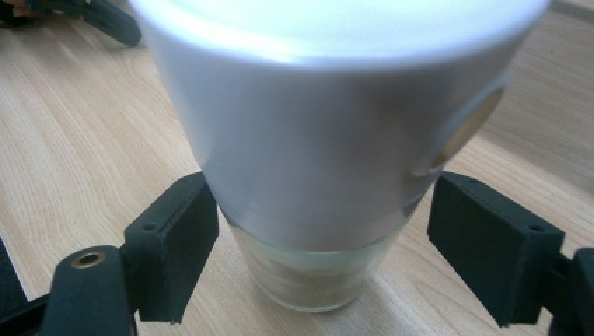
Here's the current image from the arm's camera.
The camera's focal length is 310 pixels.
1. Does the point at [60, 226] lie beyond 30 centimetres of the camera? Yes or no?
no
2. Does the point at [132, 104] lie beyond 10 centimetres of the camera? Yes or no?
yes
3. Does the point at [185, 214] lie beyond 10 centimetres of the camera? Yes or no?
no
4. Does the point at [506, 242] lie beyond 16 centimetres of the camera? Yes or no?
no
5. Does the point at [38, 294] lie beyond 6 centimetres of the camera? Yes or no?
yes
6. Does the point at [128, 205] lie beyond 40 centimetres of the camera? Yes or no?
no
